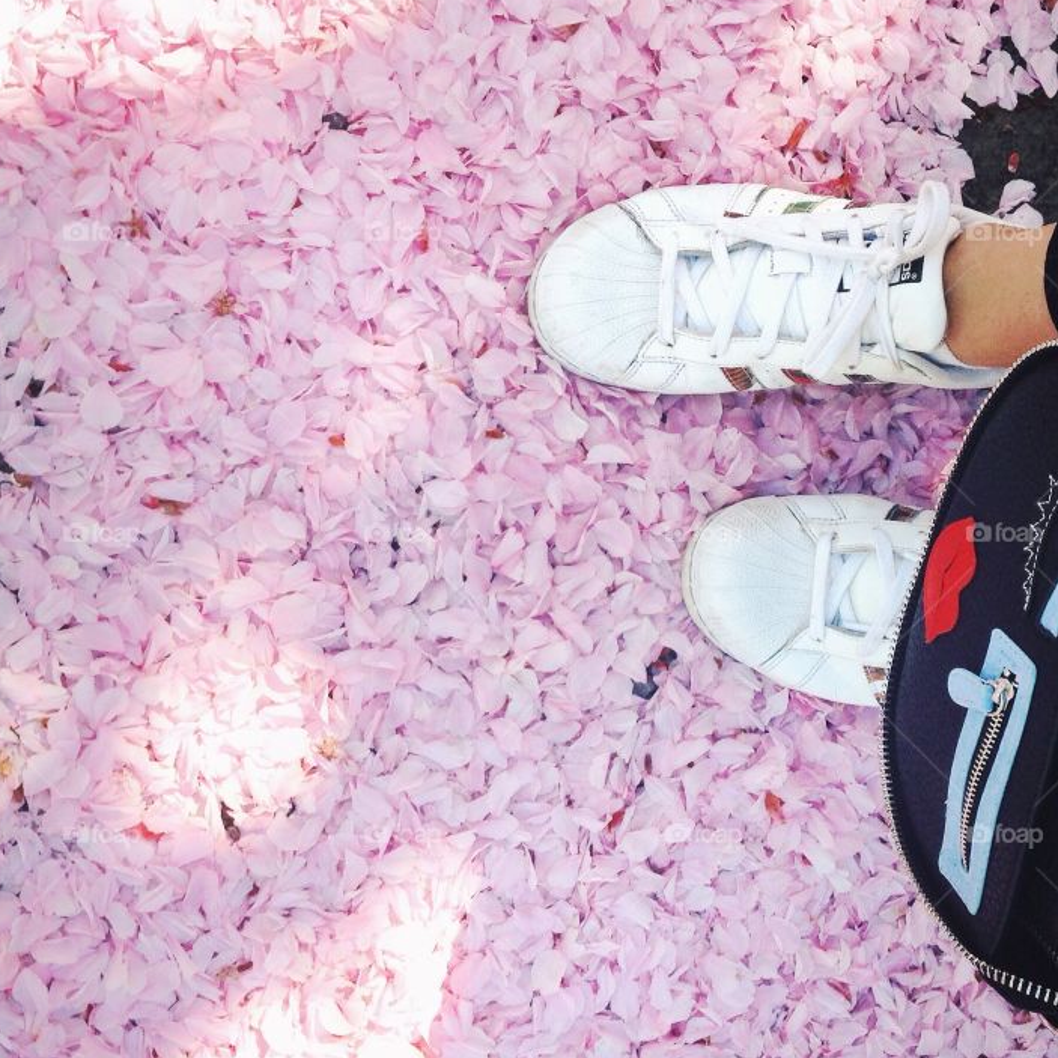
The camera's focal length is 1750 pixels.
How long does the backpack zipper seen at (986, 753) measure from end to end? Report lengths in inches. Roughly 3.0 inches
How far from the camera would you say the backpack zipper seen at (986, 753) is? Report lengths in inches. Roughly 26.2 inches
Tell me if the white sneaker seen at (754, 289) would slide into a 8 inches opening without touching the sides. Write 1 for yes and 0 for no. 1
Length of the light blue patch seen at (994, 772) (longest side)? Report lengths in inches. Roughly 4.2 inches
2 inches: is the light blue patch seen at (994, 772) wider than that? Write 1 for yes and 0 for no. 0
